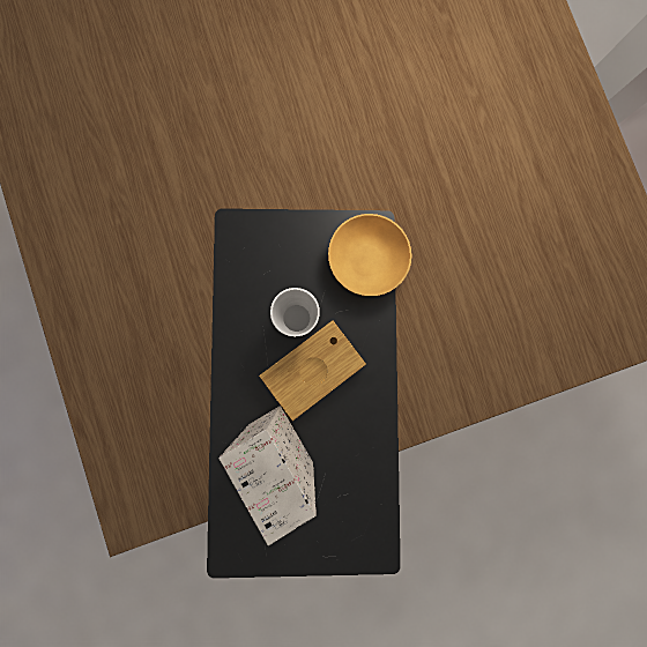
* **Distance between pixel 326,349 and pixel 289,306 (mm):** 106
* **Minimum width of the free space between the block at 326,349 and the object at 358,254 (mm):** 60
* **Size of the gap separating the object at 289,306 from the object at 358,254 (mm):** 63
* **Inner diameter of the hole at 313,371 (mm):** 48
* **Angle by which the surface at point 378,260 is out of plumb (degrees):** 89
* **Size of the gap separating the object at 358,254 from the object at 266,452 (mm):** 237
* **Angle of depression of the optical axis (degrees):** 85
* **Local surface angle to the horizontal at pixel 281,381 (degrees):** 0
